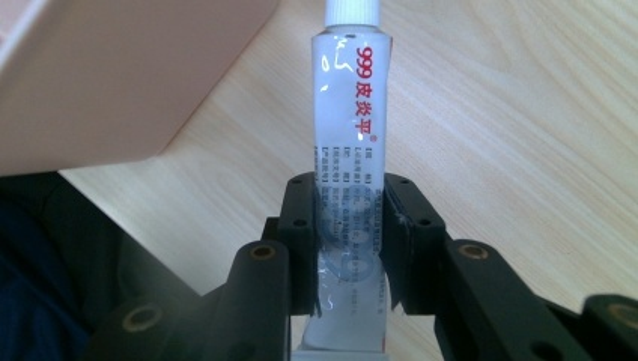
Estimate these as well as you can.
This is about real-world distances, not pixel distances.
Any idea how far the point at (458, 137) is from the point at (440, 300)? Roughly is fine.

Roughly 145 millimetres

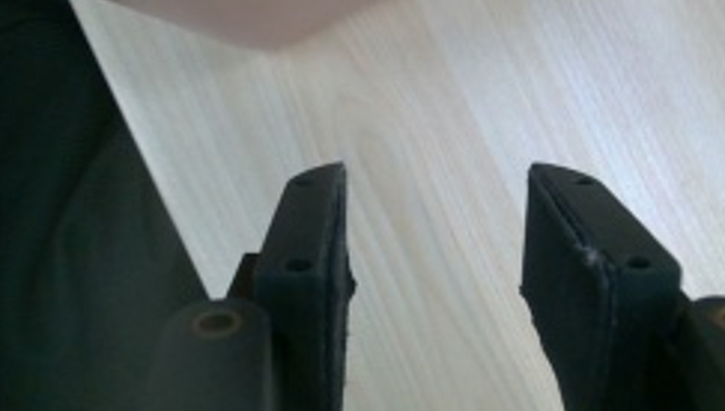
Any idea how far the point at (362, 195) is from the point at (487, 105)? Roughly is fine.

Roughly 51 millimetres

